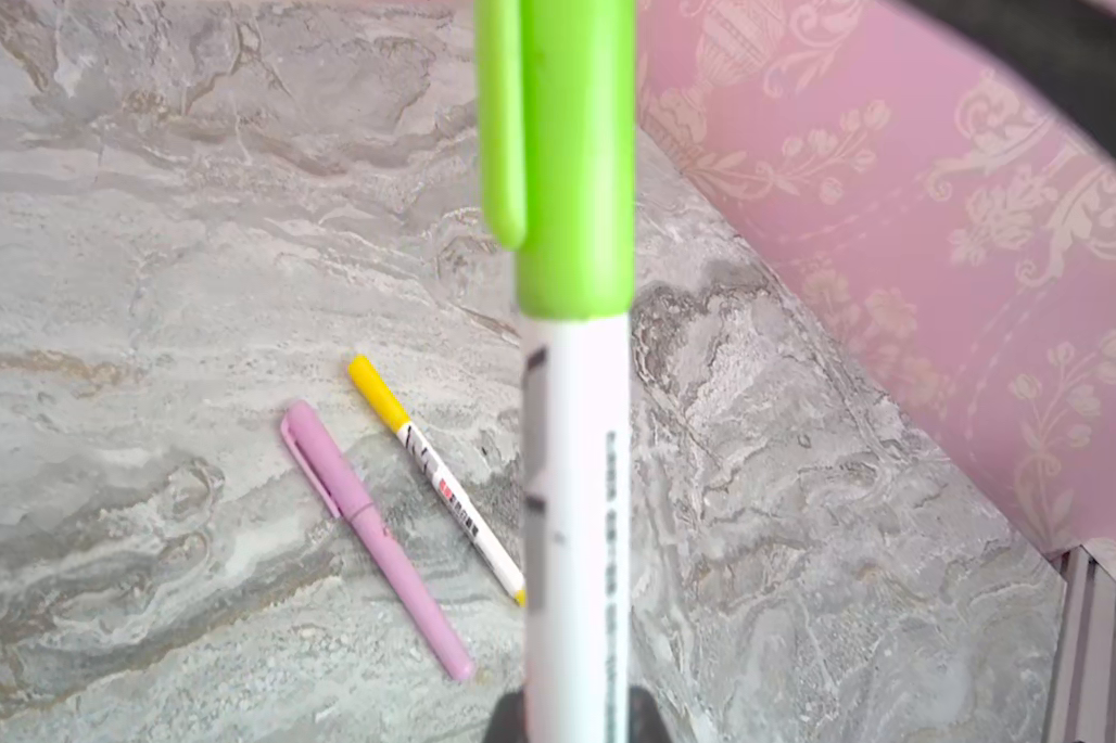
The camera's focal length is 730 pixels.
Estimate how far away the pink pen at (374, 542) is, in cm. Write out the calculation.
True size ≈ 13.6 cm
Endpoints: (288, 409), (463, 680)
Apparent size = √((463 − 288)² + (680 − 409)²) = 323 px
Depth = focal length × true size / apparent size = 730 × 13.6 / 323 = 30.7 cm
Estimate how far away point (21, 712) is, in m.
0.237
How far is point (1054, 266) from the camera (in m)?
0.605
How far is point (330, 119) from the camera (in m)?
0.496
